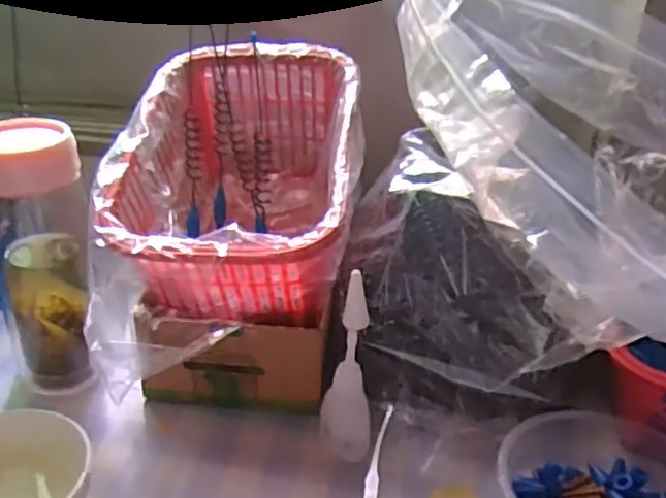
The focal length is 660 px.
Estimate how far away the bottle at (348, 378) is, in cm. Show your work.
Edge pixels: (353, 269), (351, 462)
Actual size: about 11.5 cm
Apparent size = sqrt((353 - 351)^2 + (462 - 269)^2) = 193 px
Distance = focal length * actual size / apparent size = 660 * 11.5 / 193 = 39.3 cm
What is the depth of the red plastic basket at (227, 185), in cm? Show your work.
Edge pixels: (229, 43), (229, 321)
Actual size: about 19.6 cm
Apparent size = 321 - 43 = 278 px
Distance = focal length * actual size / apparent size = 660 * 19.6 / 278 = 46.5 cm
